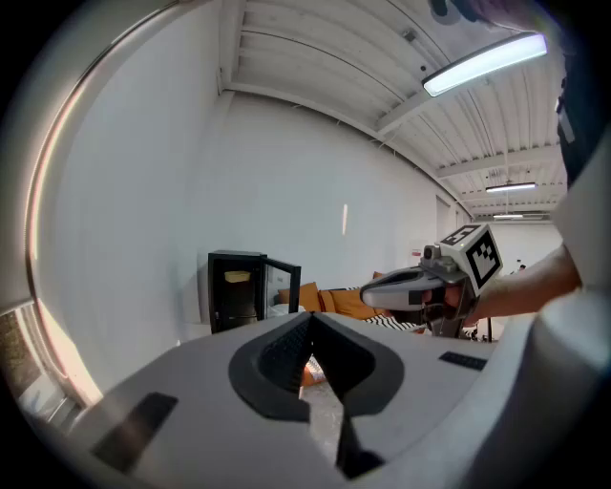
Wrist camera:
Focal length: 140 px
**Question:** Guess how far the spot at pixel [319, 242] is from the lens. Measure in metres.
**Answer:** 1.514

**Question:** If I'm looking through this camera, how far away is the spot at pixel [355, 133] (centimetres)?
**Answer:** 171.1

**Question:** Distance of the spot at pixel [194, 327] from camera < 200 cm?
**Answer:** Yes.

